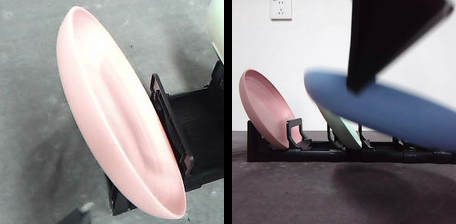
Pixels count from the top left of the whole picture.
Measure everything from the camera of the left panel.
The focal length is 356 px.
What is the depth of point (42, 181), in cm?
37.5
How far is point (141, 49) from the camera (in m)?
0.48
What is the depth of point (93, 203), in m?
0.37
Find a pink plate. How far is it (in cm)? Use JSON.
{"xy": [120, 115], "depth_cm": 36.8}
